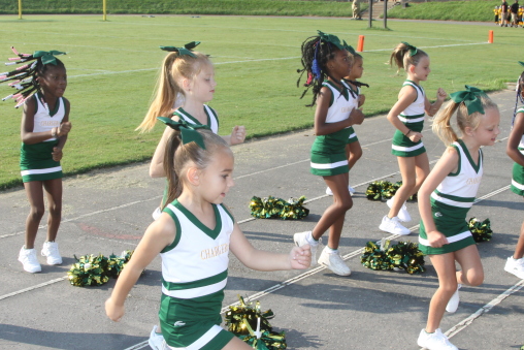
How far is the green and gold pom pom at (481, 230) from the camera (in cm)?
703.1
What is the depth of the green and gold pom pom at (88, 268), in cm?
589.5
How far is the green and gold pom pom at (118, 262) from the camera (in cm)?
602.3
